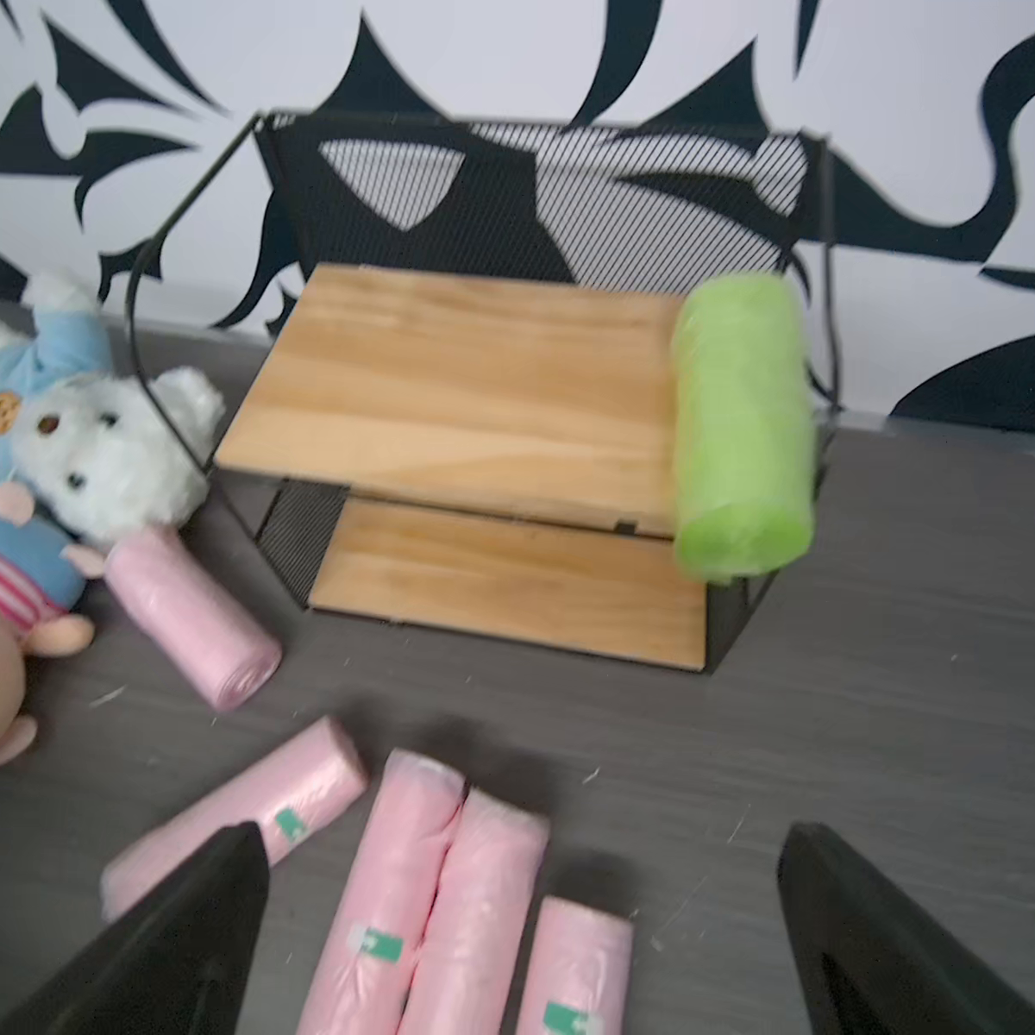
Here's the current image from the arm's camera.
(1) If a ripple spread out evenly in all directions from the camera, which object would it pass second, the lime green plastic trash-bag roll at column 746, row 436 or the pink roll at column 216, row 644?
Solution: the pink roll
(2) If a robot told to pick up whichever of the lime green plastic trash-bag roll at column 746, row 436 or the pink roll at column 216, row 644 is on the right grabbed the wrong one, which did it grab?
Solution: the pink roll
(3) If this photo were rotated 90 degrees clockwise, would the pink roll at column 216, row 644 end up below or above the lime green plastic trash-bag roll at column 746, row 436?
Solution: above
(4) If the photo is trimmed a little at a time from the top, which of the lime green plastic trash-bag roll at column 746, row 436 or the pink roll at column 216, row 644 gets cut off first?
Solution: the lime green plastic trash-bag roll
